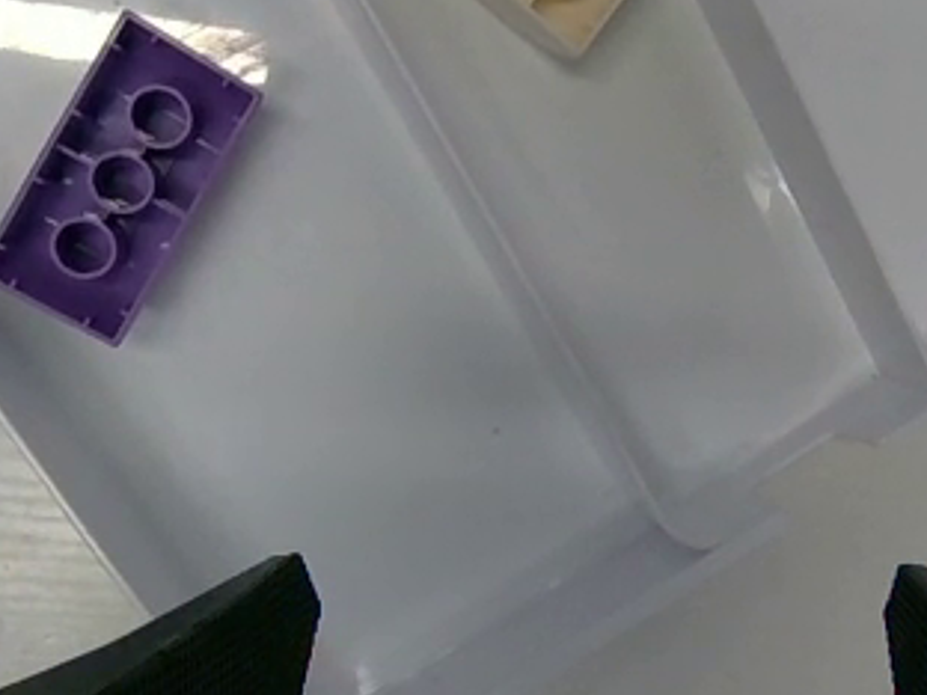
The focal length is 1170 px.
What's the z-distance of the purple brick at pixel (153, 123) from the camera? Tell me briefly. Around 10 inches.
